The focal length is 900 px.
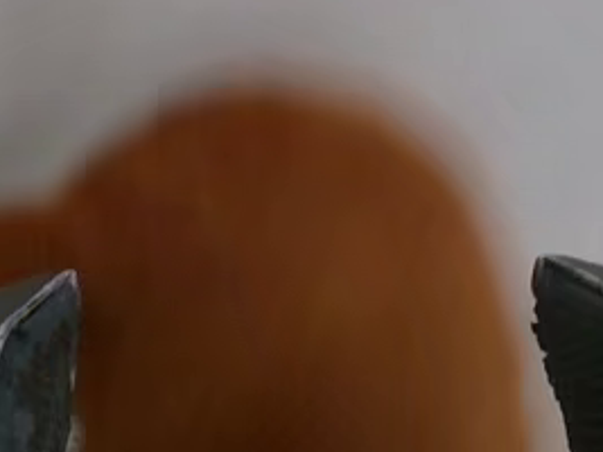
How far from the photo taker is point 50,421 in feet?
0.29

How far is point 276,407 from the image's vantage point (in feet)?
0.33

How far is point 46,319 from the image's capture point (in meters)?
0.09

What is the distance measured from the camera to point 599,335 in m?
0.09

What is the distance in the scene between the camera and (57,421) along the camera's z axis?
9.2cm
